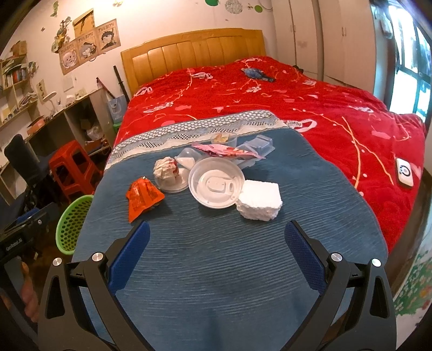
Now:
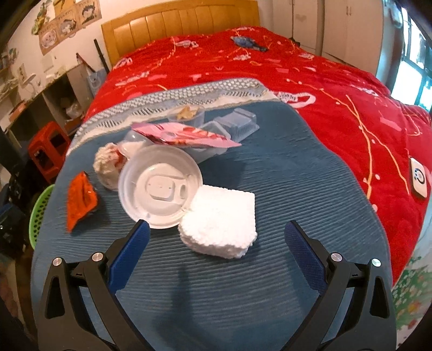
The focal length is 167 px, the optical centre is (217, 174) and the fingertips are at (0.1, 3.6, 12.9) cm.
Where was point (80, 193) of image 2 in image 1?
[144, 191]
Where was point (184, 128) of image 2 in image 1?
[227, 148]
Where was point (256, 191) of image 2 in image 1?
[278, 183]
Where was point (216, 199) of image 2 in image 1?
[256, 187]
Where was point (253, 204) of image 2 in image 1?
[278, 189]
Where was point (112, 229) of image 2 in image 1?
[175, 217]
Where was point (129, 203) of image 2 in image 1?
[196, 194]
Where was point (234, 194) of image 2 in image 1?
[266, 184]
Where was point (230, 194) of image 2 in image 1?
[264, 184]
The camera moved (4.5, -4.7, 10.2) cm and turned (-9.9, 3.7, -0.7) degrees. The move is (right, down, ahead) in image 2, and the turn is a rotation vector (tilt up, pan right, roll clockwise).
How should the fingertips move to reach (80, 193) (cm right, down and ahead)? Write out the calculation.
In image 1: (144, 191)
Lens distortion: too large to triangulate
Depth ≈ 18.1 cm
Right of the camera ≈ -20.0 cm
Down from the camera ≈ 2.8 cm
Offset = (right, down, depth) - fingertips = (-20.0, 2.8, 18.1) - (0.1, 3.6, 12.9) = (-20.1, -0.8, 5.2) cm
Between the fingers? no
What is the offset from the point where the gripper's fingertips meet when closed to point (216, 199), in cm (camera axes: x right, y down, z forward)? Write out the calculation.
In image 1: (256, 187)
Lens distortion: small
Without the rotation = (256, 187) rotated by (9.9, -3.7, 0.7) degrees = (245, 158)
Shift in y = 158 - 199 = -41 px
Pixels from centre = 158 - 174 = -16 px
Depth = (focal length × move down - pixels from centre × move ahead) / shift = (167 × (-4.7) - (-16) × 10.2) / (-41) = (-784.9 - (-163.2)) / (-41) = -621.7 / (-41) = 15.2 cm
Right of the camera = (x - centre x) × depth / focal length = (216 - 217) × 15.2 / 167 = -0.1 cm
Down from the camera = (y - centre y) × depth / focal length = (199 - 174) × 15.2 / 167 = 2.3 cm
Offset = (right, down, depth) - fingertips = (-0.1, 2.3, 15.2) - (0.1, 3.6, 12.9) = (-0.2, -1.3, 2.3) cm
Between the fingers? no
